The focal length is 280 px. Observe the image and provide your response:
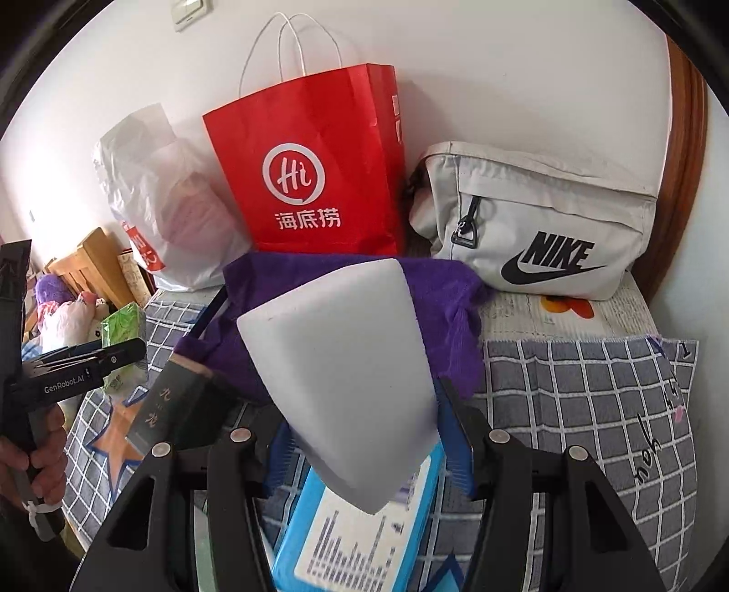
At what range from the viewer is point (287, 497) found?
0.20 meters

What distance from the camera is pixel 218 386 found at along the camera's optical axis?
0.821ft

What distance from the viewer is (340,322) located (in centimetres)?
8.1

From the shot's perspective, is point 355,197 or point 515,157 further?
point 355,197

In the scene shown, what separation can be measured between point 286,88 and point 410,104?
177mm

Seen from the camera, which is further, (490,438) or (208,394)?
(208,394)

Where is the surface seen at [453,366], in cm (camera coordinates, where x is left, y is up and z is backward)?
(-7.5, -5.1, -24.2)

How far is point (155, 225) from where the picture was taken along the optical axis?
294 millimetres

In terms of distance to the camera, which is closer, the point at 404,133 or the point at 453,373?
the point at 453,373

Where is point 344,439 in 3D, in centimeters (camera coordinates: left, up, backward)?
(0.8, -4.2, -8.4)

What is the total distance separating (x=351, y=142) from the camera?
10.37 inches

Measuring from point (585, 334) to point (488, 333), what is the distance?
0.13 m

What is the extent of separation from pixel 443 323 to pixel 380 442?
227 mm

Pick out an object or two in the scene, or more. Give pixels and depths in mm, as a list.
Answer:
- white sponge [342, 364]: 81 mm

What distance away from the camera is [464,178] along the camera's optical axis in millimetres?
277

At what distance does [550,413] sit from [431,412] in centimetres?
20.0

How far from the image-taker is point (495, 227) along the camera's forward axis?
28.5cm

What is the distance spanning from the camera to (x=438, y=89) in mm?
286
